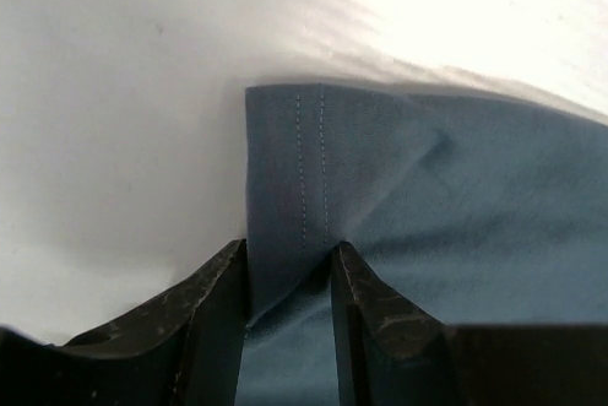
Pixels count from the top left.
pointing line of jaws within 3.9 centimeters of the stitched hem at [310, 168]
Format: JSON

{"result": true}

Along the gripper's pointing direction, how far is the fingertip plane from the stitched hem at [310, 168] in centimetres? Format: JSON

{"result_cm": 1.0}

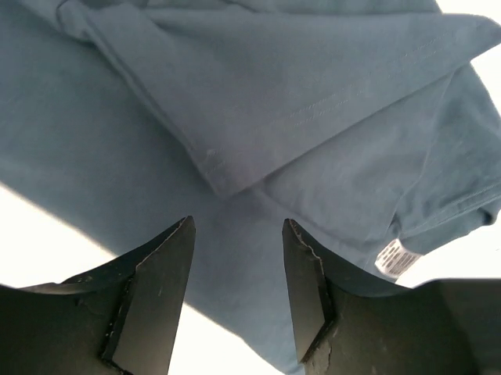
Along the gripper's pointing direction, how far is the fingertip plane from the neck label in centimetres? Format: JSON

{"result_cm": 1.9}

